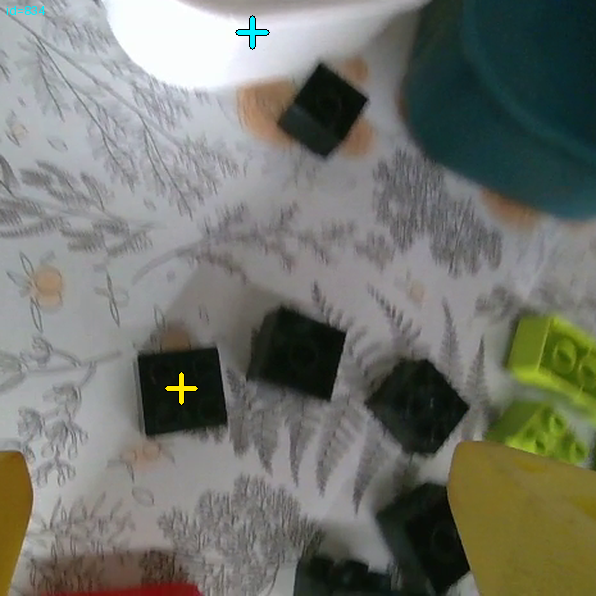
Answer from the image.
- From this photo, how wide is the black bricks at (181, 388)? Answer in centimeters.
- 3.1 cm
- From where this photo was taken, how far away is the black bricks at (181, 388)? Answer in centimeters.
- 18.8 cm
